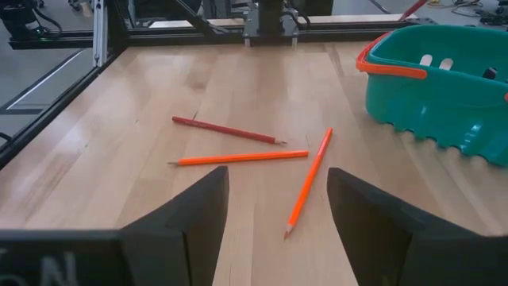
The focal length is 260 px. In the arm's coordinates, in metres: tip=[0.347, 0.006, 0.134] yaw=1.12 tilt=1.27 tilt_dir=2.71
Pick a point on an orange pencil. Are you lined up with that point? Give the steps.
Orange pencil: pixel (305, 189)
Going straight down, the gripper lands: below the image
Gap right in the image: about 0.039 m
Gap up in the image: about 0.117 m
Image right, in the arm's axes = (cos(yaw), sin(yaw)) = (cos(1.12), sin(1.12)) = (0.436, 0.900)
Image up, in the arm's axes = (-sin(yaw), cos(yaw)) = (-0.900, 0.436)
Move = gap right * image right + gap up * image up = 0.039 * (0.436, 0.900) + 0.117 * (-0.900, 0.436) = (-0.088, 0.086) m
Goal = tip + move = (0.347, 0.006) + (-0.088, 0.086) = (0.259, 0.092) m
Length of the move = sqrt((-0.088)^2 + 0.086^2) = 0.123 m
Lined up (within 0.02 m)? 0.123 >= 0.02, so no
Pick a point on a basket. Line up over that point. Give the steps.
Basket: pixel (409, 100)
Going straight down, the gripper lands: below the image
Gap right in the image: about 0.169 m
Gap up in the image: about 0.196 m
Image right, in the arm's axes = (cos(yaw), sin(yaw)) = (cos(1.12), sin(1.12)) = (0.436, 0.900)
Image up, in the arm's axes = (-sin(yaw), cos(yaw)) = (-0.900, 0.436)
Move = gap right * image right + gap up * image up = 0.169 * (0.436, 0.900) + 0.196 * (-0.900, 0.436) = (-0.103, 0.238) m
Goal = tip + move = (0.347, 0.006) + (-0.103, 0.238) = (0.244, 0.244) m
Length of the move = sqrt((-0.103)^2 + 0.238^2) = 0.259 m
Lined up already (within 0.02 m)? 0.259 >= 0.02, so no
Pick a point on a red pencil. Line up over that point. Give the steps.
Red pencil: pixel (240, 133)
Going straight down, the gripper lands: below the image
Gap right in the image: about -0.035 m
Gap up in the image: about 0.213 m
Image right, in the arm's axes = (cos(yaw), sin(yaw)) = (cos(1.12), sin(1.12)) = (0.436, 0.900)
Image up, in the arm's axes = (-sin(yaw), cos(yaw)) = (-0.900, 0.436)
Move = gap right * image right + gap up * image up = -0.035 * (0.436, 0.900) + 0.213 * (-0.900, 0.436) = (-0.207, 0.061) m
Goal = tip + move = (0.347, 0.006) + (-0.207, 0.061) = (0.140, 0.067) m
Length of the move = sqrt((-0.207)^2 + 0.061^2) = 0.216 m
Lined up already (within 0.02 m)? 0.216 >= 0.02, so no
